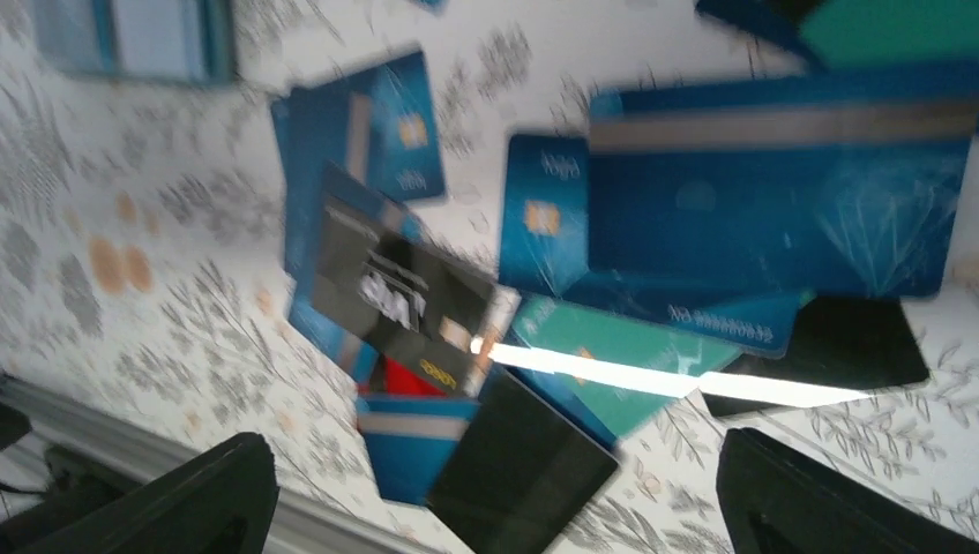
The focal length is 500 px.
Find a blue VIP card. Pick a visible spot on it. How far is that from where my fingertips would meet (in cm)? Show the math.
Where the fingertips would meet: pixel (501, 457), depth ≈ 9.5 cm
Blue VIP card: pixel (783, 179), depth ≈ 12.5 cm
Ahead = object depth - fingertip depth = 12.5 - 9.5 = 3.0 cm
Right of the fingertips ≈ 7.2 cm
Down from the fingertips ≈ -6.0 cm
Straight-line distance = √(ahead² + right² + down²) = √(3.0² + 7.2² + (-6.0)²) = 9.8 cm
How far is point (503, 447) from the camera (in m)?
0.19
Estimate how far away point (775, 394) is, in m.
0.14
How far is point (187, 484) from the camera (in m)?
0.07
